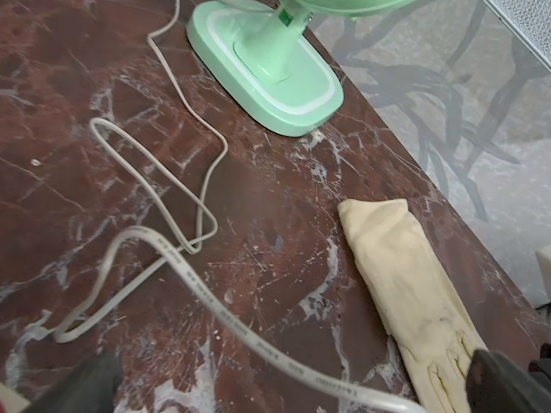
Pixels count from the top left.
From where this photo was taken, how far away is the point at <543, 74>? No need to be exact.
50 cm
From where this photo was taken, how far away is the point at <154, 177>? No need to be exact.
31 cm
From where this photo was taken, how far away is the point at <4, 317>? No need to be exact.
21 cm
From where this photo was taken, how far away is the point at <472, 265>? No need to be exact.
50 cm
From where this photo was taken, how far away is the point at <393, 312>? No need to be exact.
36 cm
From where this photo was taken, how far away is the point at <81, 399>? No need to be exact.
9 cm
